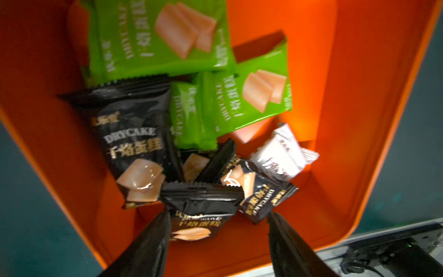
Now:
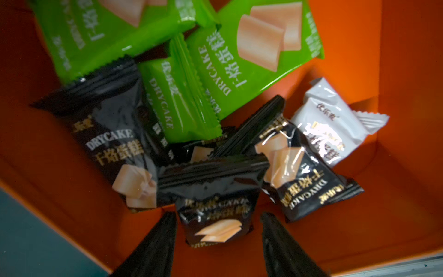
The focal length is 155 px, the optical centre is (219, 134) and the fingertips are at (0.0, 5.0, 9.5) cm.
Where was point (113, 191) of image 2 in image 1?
[116, 184]
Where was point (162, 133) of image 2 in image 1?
[174, 136]
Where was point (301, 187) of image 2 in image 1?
[258, 198]
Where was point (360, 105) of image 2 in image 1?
[304, 144]
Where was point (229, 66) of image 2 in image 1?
[234, 101]
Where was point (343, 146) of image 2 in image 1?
[292, 170]
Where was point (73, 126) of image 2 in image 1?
[94, 119]
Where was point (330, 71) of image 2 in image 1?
[291, 120]
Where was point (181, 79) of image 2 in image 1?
[198, 102]
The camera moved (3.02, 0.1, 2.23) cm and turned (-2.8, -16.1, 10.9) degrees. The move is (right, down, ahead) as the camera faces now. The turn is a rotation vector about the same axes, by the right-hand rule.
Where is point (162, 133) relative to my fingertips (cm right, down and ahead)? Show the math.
Same point in image 1: (174, 136)
Lens distortion: small
With the camera's turn undone = (174, 136) rotated by (2.8, 16.1, -10.9) degrees = (219, 133)
Shift in x = 219 - 162 = 57 px
Pixels from centre = 219 - 219 = 0 px
Depth = (focal length × move right - pixels from centre × move ahead) / shift = (155 × 3.02 - 0 × 2.23) / 57 = (468.1 - 0) / 57 = 468.1 / 57 = 8.2 cm
Right of the camera = (x - centre x) × depth / focal length = (162 - 219) × 8.2 / 155 = -3.0 cm
Down from the camera = (y - centre y) × depth / focal length = (133 - 134) × 8.2 / 155 = -0.1 cm
Offset = (right, down, depth) - fingertips = (-3.0, -0.1, 8.2) - (0.0, 5.0, 9.5) = (-3.0, -5.1, -1.3) cm
Between the fingers? no
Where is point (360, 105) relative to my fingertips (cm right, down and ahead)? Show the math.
Same point in image 1: (304, 144)
Lens distortion: small
With the camera's turn undone = (304, 144) rotated by (2.8, 16.1, -10.9) degrees = (373, 113)
Shift in x = 373 - 360 = 13 px
Pixels from centre = 373 - 219 = 154 px
Depth = (focal length × move right - pixels from centre × move ahead) / shift = (155 × 3.02 - 154 × 2.23) / 13 = (468.1 - 343.42) / 13 = 124.68 / 13 = 9.6 cm
Right of the camera = (x - centre x) × depth / focal length = (360 - 219) × 9.6 / 155 = 8.7 cm
Down from the camera = (y - centre y) × depth / focal length = (105 - 134) × 9.6 / 155 = -1.8 cm
Offset = (right, down, depth) - fingertips = (8.7, -1.8, 9.6) - (0.0, 5.0, 9.5) = (8.7, -6.8, 0.1) cm
Between the fingers? no
